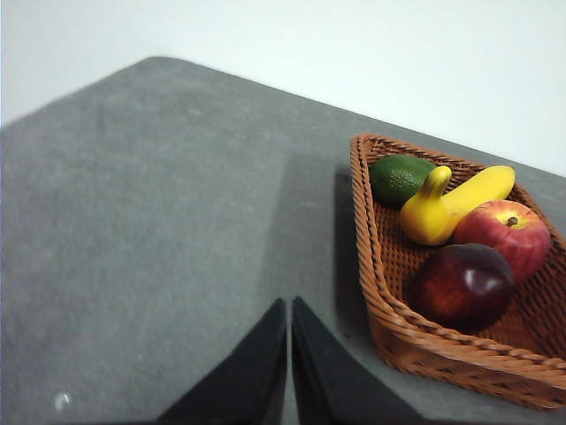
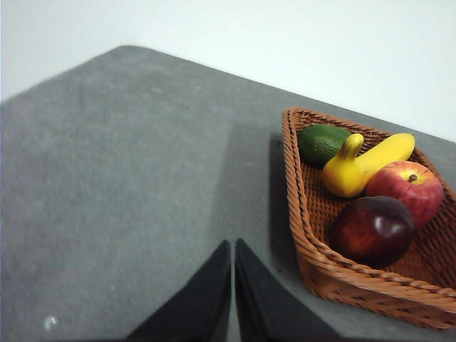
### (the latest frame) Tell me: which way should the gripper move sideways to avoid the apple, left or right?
left

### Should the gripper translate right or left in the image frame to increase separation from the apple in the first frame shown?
left

